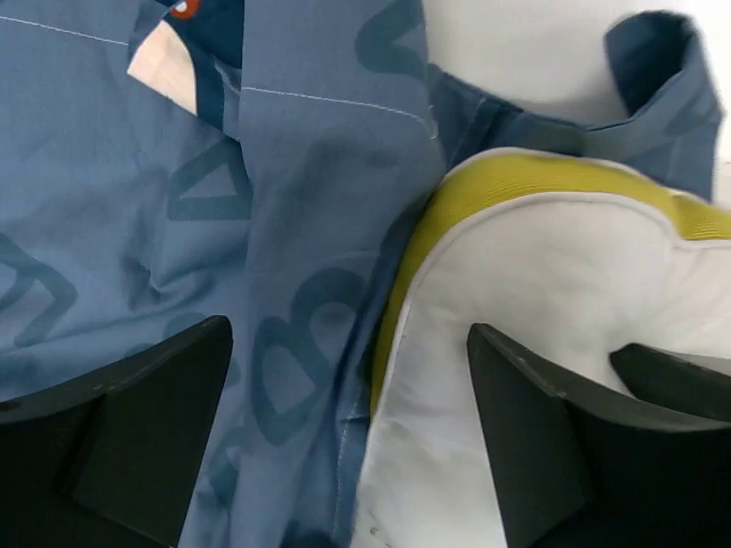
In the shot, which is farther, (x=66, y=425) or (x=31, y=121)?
(x=31, y=121)

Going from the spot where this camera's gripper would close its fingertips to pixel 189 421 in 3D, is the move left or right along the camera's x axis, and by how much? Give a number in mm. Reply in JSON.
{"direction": "left", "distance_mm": 40}

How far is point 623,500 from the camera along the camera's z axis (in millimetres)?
61

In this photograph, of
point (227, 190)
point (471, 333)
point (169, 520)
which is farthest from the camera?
point (227, 190)

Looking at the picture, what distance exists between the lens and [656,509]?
0.06 metres

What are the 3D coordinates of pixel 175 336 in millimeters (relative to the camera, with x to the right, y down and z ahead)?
(-52, 16, 123)

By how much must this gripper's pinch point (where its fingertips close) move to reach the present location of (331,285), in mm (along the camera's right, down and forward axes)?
(-6, -14, 18)

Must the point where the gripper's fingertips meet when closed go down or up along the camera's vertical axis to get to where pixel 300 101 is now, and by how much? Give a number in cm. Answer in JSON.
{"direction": "up", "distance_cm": 7.6}

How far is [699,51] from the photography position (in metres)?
0.17

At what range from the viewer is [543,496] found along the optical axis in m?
0.09

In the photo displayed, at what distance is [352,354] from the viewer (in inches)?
7.00

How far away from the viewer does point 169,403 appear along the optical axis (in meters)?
0.10

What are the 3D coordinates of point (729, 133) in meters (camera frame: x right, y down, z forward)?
(0.173, -0.069, 0.211)

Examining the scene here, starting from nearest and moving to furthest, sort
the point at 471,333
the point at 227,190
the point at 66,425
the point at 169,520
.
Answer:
the point at 66,425 → the point at 169,520 → the point at 471,333 → the point at 227,190

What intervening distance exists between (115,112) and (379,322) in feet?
0.44

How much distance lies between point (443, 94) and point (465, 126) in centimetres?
1.7

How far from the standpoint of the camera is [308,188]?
158mm

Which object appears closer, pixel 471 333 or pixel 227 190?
pixel 471 333

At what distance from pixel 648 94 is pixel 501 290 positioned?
12.6 centimetres

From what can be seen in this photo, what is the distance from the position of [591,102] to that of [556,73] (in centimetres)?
2.2

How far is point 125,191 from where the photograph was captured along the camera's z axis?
0.19 metres

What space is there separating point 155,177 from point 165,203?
0.46 inches

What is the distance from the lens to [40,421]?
0.211 feet

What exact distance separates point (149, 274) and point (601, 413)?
19.1 centimetres

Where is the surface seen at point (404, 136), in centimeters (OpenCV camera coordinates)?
(1.4, -4.9, 15.6)

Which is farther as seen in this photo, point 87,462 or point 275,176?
point 275,176

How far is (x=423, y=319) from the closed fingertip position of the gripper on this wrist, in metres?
0.03
